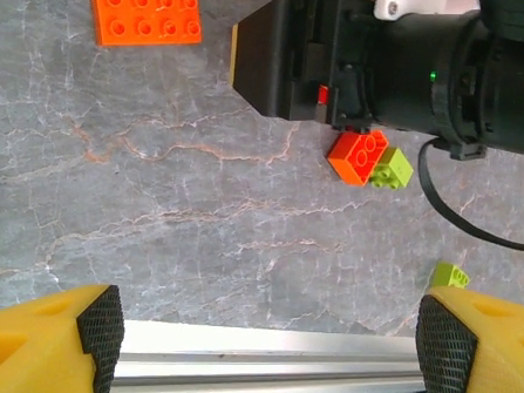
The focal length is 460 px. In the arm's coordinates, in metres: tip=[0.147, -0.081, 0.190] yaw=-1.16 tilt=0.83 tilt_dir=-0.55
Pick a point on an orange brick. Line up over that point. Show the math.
Orange brick: pixel (133, 17)
Spot straight below the gripper: (33, 204)
Gap right in the picture ≈ 0.052 m
Gap up in the picture ≈ 0.101 m
Picture right, in the arm's axes = (cos(yaw), sin(yaw)) = (cos(-1.16), sin(-1.16)) = (0.399, -0.917)
Picture up, in the arm's axes = (-sin(yaw), cos(yaw)) = (0.917, 0.399)
Move = gap right × picture right + gap up × picture up = 0.052 × (0.399, -0.917) + 0.101 × (0.917, 0.399) = (0.113, -0.007) m
Goal = tip + move = (0.147, -0.081) + (0.113, -0.007) = (0.260, -0.088) m
Distance to move = √(0.113² + (-0.007)²) = 0.113 m
Lined up to begin with (within 0.02 m)? 0.113 ≥ 0.02, so no
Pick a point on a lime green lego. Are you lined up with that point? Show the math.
Lime green lego: pixel (393, 173)
Spot straight below the gripper: (33, 204)
Gap right in the picture ≈ 0.266 m
Gap up in the picture ≈ -0.002 m
Picture right, in the arm's axes = (cos(yaw), sin(yaw)) = (cos(-1.16), sin(-1.16)) = (0.399, -0.917)
Picture up, in the arm's axes = (-sin(yaw), cos(yaw)) = (0.917, 0.399)
Move = gap right × picture right + gap up × picture up = 0.266 × (0.399, -0.917) + (-0.002) × (0.917, 0.399) = (0.104, -0.245) m
Goal = tip + move = (0.147, -0.081) + (0.104, -0.245) = (0.251, -0.326) m
Distance to move = √(0.104² + (-0.245)²) = 0.266 m
Lined up (within 0.02 m)? 0.266 ≥ 0.02, so no
